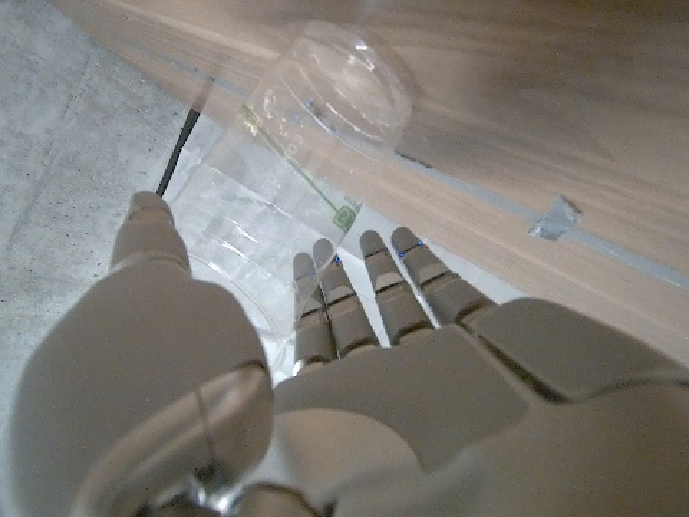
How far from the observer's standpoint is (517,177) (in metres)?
0.167

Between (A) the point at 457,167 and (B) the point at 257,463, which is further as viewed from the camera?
(A) the point at 457,167

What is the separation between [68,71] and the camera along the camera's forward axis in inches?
22.75

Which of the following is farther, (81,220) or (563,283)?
(81,220)

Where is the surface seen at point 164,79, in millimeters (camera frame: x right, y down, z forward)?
(-327, -297, 548)

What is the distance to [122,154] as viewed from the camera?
0.722 meters

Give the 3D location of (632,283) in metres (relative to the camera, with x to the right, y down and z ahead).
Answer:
(0.168, 0.014, 0.212)

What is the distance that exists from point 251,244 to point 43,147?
78.4cm

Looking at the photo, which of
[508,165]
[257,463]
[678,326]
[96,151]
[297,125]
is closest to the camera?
[257,463]

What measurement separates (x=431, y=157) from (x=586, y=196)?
0.079 m

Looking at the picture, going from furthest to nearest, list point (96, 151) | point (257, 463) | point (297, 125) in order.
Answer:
point (96, 151)
point (297, 125)
point (257, 463)

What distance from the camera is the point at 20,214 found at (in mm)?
608

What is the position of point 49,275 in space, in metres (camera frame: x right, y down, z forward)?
(-0.728, 0.037, 0.703)

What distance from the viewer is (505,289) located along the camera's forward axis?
44.2cm

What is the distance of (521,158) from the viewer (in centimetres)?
14.9

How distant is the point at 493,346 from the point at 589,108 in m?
0.077

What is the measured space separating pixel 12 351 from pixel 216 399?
42.09 inches

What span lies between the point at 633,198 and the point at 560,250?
97 millimetres

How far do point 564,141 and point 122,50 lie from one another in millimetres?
674

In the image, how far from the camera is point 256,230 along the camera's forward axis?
12.1 centimetres

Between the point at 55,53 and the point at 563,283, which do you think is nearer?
the point at 563,283

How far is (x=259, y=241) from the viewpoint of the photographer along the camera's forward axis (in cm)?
12.1

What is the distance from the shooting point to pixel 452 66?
11.9 centimetres
